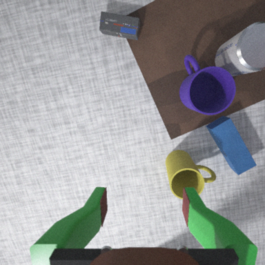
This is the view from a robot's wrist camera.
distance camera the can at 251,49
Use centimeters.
Roughly 26.8 centimeters from the viewpoint.
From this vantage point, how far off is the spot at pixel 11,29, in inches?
Roughly 16.2 inches from the viewpoint.
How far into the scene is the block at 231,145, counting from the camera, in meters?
Looks like 0.370 meters.
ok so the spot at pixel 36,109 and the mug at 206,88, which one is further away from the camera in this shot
Probably the spot at pixel 36,109.
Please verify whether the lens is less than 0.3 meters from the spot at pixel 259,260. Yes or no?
No
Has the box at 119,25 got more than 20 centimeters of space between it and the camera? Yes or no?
Yes
